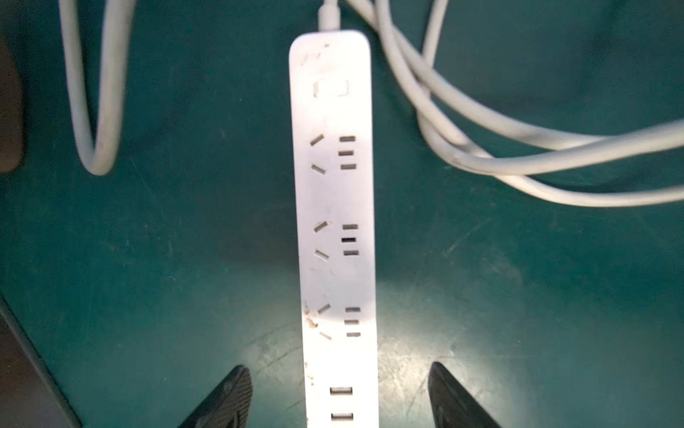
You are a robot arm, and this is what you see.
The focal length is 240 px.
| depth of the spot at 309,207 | 125 mm |
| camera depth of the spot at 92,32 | 144 mm |
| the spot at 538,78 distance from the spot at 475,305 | 127 mm |
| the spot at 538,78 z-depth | 135 mm |
